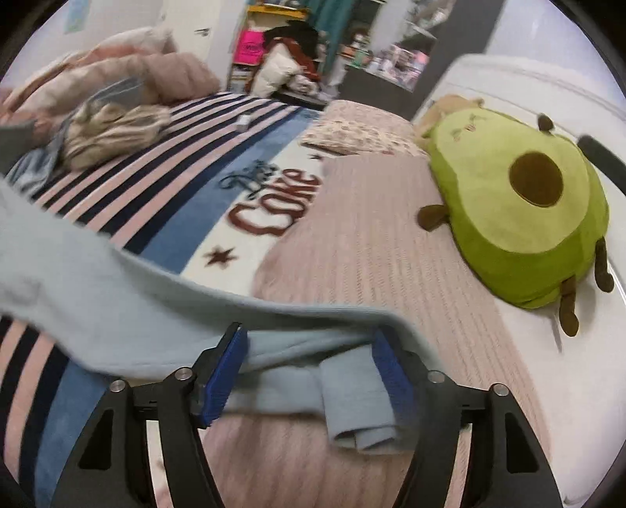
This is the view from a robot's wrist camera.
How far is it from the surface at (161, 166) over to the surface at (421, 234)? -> Close to 463 millimeters.
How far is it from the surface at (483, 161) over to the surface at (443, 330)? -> Close to 246 millimeters.
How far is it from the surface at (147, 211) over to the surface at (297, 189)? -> Close to 255 millimeters.
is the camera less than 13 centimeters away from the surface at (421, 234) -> No.
